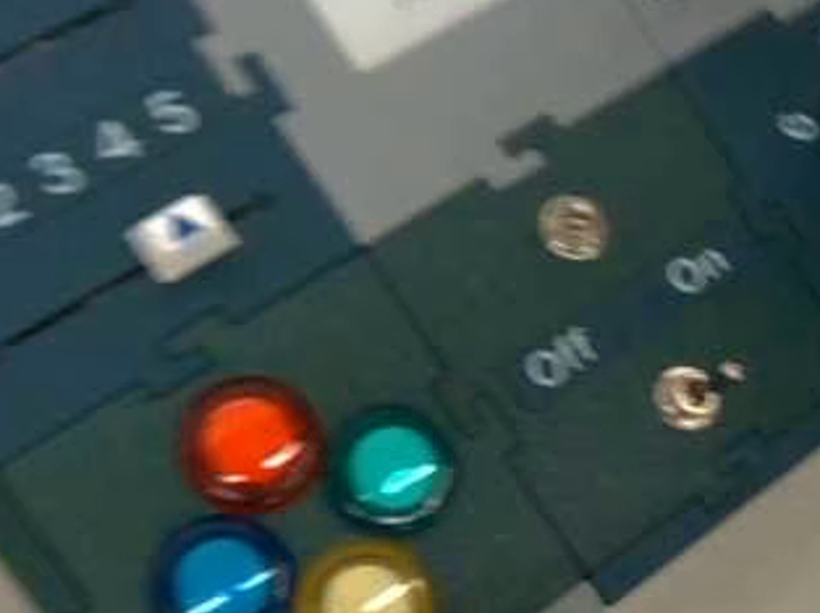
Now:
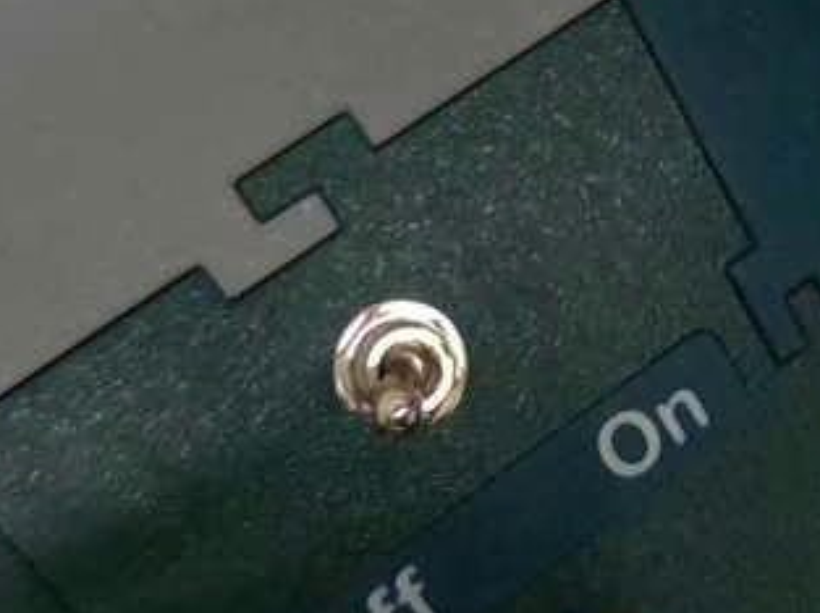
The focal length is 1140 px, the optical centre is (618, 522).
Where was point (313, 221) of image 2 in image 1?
[534, 159]
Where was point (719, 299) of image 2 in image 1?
[726, 207]
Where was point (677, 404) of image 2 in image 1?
[708, 257]
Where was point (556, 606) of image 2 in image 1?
[651, 355]
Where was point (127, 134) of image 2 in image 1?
[456, 120]
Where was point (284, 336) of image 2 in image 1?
[520, 210]
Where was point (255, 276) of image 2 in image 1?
[508, 182]
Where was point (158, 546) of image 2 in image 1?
[461, 303]
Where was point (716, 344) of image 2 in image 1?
[725, 228]
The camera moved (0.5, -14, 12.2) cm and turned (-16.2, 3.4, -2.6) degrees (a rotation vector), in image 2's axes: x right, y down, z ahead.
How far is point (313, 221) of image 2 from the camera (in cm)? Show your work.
Match in image 1: (534, 159)
Lens distortion: small
With the camera's turn undone = (534, 159) rotated by (16.2, -3.4, 2.6) degrees = (475, -253)
Shift in y = -253 - 221 = -474 px
Pixels from centre = -253 - 522 = -775 px
Depth = (focal length * move down - pixels from centre * move ahead) / shift = (1140 * (-14) - (-775) * 12.2) / (-474) = (-15960 - (-9455)) / (-474) = -6505 / (-474) = 13.7 cm
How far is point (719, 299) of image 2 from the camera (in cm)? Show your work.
Match in image 1: (726, 207)
Lens distortion: small
With the camera's turn undone = (726, 207) rotated by (16.2, -3.4, 2.6) degrees = (691, -173)
Shift in y = -173 - 299 = -472 px
Pixels from centre = -173 - 522 = -695 px
Depth = (focal length * move down - pixels from centre * move ahead) / shift = (1140 * (-14) - (-695) * 12.2) / (-472) = (-15960 - (-8479)) / (-472) = -7481 / (-472) = 15.8 cm
